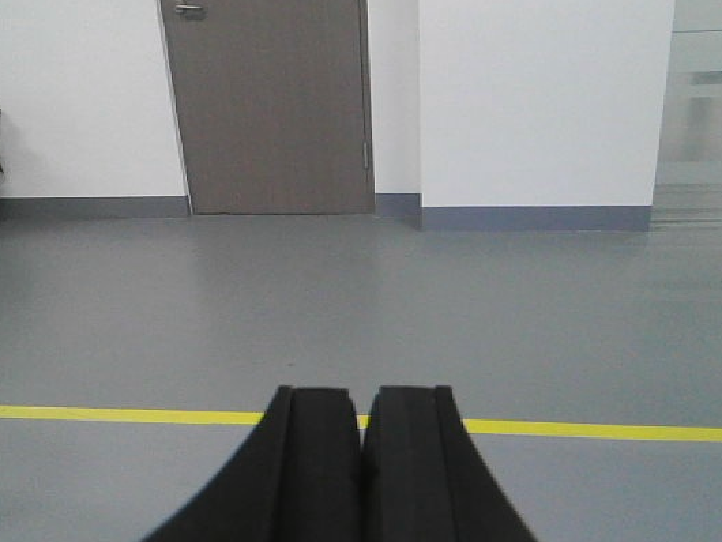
(1) depth of the point at column 26, row 139
Measure in feet. Leave out the unit.
Solution: 10.7
(2) what depth is the point at column 281, row 209 at
Measure in feet. Leave out the unit.
Solution: 10.8
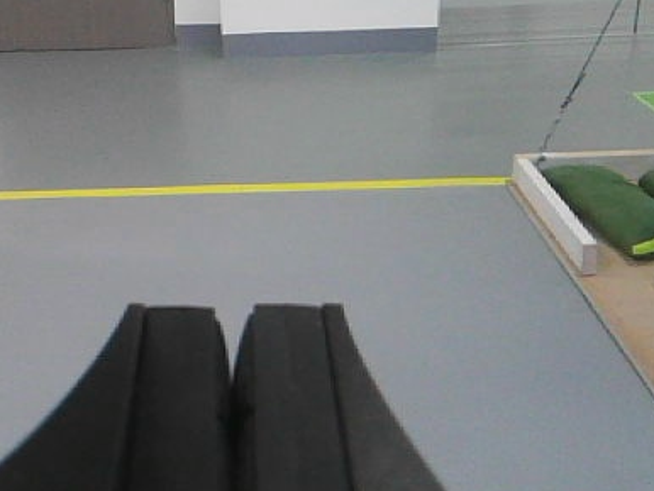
(3) depth of the point at column 55, row 70
Measure in feet. Leave out the unit.
Solution: 11.4
(4) what depth is the point at column 304, row 144 at
Measure in feet. Leave out the unit.
Solution: 8.8
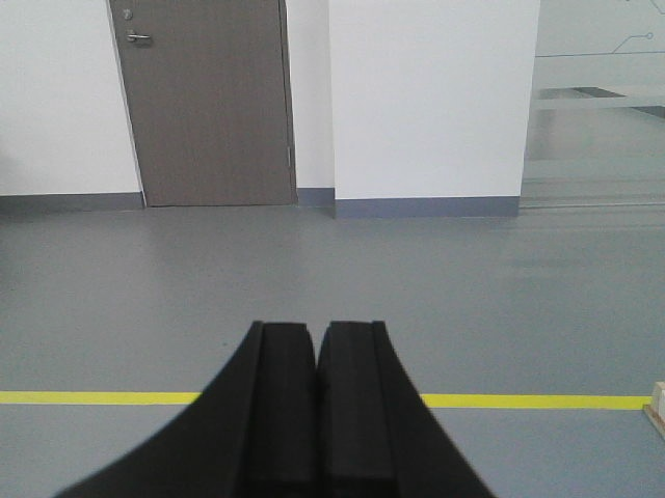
(5) depth of the point at column 46, row 266
Measure in feet. Leave out the unit.
Solution: 7.8
(6) what depth is the point at column 547, row 97 at
Measure in feet. Leave out the unit.
Solution: 8.4
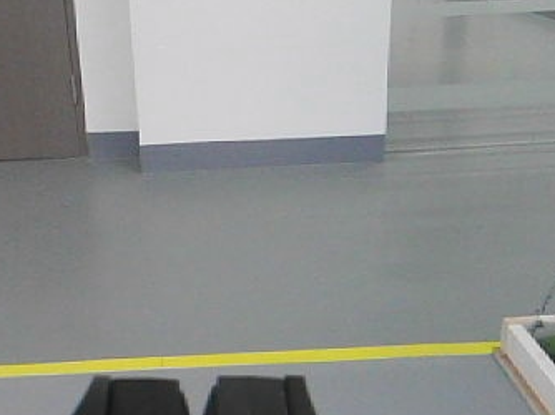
(7) depth of the point at column 233, row 281
Measure in feet. Leave out the unit.
Solution: 7.3
(8) what depth is the point at column 60, row 301 at
Measure in feet. Leave out the unit.
Solution: 7.0
